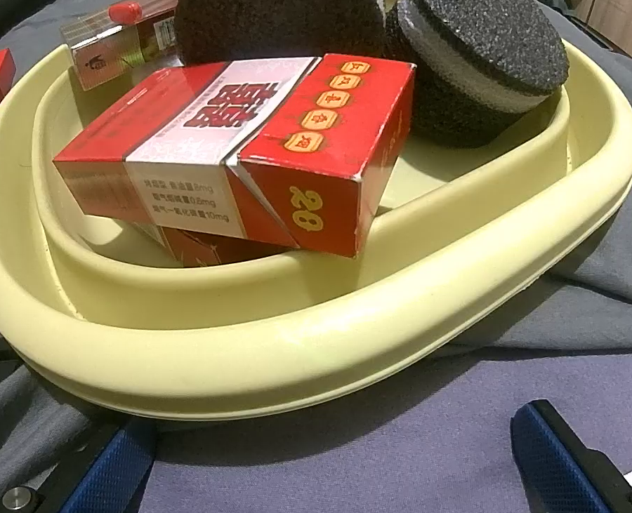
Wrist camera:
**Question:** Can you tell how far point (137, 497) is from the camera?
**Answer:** around 92 mm

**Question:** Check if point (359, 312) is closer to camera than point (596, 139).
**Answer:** yes

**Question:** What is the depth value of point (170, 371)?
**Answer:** around 68 mm

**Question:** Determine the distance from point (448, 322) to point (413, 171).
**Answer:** around 75 mm

